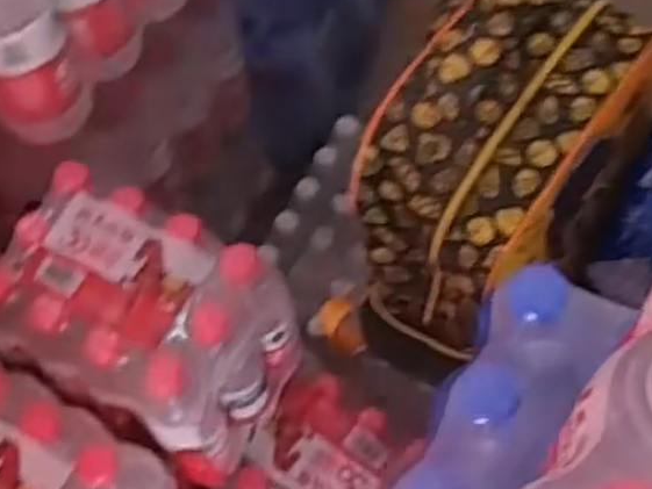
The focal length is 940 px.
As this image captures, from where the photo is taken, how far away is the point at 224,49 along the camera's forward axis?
3.753 ft

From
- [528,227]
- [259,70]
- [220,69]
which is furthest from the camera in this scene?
[259,70]

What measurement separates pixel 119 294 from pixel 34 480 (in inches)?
6.45

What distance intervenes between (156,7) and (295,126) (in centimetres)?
51.4

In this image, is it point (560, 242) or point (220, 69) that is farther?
point (220, 69)

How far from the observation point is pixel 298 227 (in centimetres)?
131.7

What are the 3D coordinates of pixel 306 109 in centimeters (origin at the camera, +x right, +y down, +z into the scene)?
(-3.0, -20.7, 143.7)

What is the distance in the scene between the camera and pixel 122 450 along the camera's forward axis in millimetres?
774

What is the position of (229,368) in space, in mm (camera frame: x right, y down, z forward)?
(-84, 108, 817)

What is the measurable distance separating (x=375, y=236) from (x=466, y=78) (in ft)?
0.538

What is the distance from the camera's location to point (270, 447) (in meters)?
0.960

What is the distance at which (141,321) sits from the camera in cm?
79.1

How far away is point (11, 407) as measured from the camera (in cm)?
78.4

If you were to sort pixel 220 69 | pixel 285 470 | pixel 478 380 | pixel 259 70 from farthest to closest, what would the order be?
pixel 259 70
pixel 220 69
pixel 285 470
pixel 478 380

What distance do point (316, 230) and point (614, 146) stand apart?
0.603 metres

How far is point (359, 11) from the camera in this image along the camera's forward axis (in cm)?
144.3

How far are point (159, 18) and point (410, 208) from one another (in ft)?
1.274

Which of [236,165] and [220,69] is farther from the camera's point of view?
[236,165]

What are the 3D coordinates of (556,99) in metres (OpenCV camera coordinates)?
(0.175, -0.110, 0.705)

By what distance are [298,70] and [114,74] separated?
49.2 cm

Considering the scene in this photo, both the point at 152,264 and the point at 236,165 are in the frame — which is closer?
the point at 152,264

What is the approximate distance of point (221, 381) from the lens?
815 millimetres

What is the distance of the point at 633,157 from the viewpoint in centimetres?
79.6
